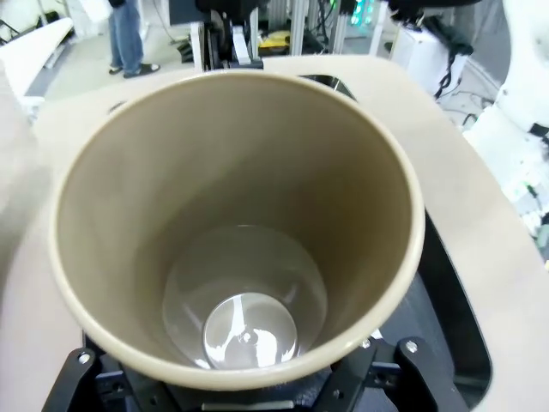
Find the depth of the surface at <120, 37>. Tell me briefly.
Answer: Somewhere near 177.5 cm.
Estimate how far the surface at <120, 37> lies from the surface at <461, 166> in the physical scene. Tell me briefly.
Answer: About 225.9 cm, straight-line.
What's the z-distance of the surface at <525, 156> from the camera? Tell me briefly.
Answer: Somewhere near 41.1 cm.
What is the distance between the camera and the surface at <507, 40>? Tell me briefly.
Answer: It's 211.9 cm away.
